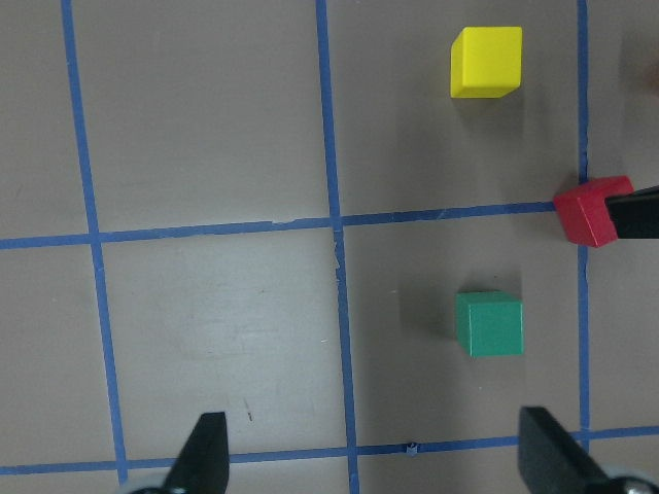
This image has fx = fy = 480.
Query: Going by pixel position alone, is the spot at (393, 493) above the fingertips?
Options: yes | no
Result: no
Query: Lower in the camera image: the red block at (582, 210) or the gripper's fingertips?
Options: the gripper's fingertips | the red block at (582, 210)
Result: the gripper's fingertips
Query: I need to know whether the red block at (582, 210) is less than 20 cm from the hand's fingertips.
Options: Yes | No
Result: No
